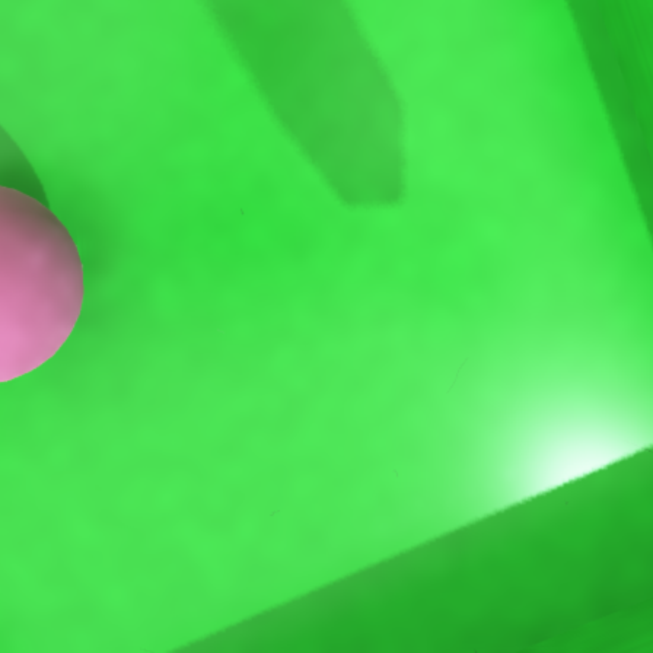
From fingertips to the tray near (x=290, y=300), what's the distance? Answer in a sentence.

It's 6.1 cm.

